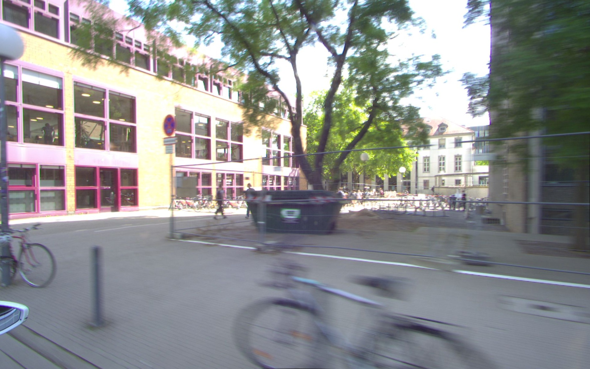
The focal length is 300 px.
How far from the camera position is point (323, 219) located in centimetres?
589

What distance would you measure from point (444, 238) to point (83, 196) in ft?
88.5

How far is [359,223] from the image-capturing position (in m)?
15.1

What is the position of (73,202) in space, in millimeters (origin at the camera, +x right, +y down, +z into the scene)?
(-12520, 671, 17028)

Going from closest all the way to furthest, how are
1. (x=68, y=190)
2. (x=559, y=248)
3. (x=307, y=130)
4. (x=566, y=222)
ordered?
(x=559, y=248) < (x=566, y=222) < (x=68, y=190) < (x=307, y=130)

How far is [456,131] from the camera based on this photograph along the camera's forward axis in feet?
204

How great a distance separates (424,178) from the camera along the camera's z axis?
64.6 metres

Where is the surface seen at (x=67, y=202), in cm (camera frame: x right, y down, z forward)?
(-1267, 67, 1679)

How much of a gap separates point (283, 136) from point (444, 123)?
46.7m

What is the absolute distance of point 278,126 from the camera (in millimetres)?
16829

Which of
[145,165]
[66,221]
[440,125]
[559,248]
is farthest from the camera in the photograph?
[440,125]

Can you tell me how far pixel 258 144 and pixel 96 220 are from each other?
63.2ft

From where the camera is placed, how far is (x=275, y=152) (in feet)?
115

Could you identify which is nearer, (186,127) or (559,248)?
(559,248)

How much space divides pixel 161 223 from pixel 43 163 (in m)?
8.57

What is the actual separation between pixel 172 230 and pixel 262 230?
4.93 m

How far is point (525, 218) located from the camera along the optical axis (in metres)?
11.0

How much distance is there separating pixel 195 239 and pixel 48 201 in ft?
43.3

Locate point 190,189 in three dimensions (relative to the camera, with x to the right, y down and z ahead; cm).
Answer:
(-320, -3, 919)

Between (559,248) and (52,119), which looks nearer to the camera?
(559,248)

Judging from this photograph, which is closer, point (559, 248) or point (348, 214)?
point (559, 248)

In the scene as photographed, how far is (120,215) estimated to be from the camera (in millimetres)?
16392

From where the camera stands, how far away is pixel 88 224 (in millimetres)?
12380
